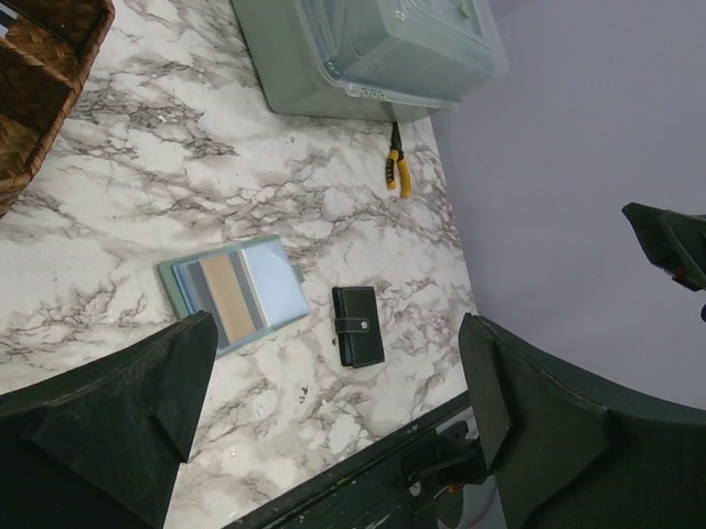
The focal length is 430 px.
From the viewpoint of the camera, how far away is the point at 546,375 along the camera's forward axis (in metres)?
0.089

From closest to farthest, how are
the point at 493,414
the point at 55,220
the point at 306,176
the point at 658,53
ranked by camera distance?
the point at 493,414, the point at 55,220, the point at 306,176, the point at 658,53

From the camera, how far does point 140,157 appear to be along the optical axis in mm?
410

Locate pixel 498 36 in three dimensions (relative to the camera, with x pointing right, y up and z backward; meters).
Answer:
(0.236, 0.389, -0.714)

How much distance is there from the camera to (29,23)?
1.173ft

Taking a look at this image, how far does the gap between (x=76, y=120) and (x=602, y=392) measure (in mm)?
439

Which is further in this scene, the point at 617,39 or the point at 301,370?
the point at 617,39

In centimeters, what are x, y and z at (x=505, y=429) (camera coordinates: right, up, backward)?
(3.6, -3.9, -10.4)

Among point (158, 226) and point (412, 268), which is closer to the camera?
point (158, 226)

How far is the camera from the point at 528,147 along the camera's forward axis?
2.853ft

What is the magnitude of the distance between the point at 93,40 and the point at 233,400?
0.334 metres

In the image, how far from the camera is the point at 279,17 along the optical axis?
0.501 m

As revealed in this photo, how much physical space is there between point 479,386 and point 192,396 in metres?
0.084

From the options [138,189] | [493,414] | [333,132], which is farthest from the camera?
[333,132]

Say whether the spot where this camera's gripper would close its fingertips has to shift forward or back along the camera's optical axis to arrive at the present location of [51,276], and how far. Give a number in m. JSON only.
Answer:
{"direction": "forward", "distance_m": 0.181}

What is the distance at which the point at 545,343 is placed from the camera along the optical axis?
85.9cm

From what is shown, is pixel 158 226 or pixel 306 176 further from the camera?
pixel 306 176

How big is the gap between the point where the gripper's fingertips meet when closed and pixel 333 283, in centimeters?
43.2

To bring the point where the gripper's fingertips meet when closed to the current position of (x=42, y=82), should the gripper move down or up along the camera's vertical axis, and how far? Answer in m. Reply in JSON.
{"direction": "up", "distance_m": 0.150}

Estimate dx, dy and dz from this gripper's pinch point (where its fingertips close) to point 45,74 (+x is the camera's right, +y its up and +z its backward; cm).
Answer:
(-20.5, 15.2, -14.1)

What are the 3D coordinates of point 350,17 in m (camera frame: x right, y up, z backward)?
(-0.007, 0.270, -0.457)

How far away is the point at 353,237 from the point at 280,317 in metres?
0.204

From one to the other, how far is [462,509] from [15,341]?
2.144 ft

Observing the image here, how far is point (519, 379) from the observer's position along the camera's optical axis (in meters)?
0.096

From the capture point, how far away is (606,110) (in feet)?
2.574

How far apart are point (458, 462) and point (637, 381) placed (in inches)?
15.57

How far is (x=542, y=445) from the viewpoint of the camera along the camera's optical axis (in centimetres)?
8.4
